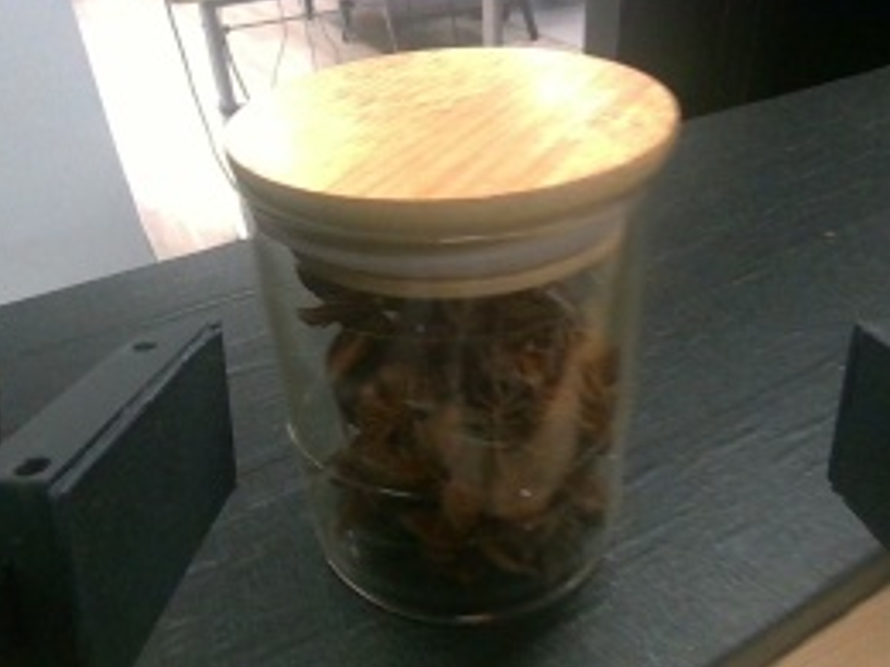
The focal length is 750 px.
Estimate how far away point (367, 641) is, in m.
0.133
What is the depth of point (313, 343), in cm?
10.7
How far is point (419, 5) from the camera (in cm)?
322.5
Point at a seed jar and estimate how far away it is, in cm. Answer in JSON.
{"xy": [446, 169], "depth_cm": 9.2}
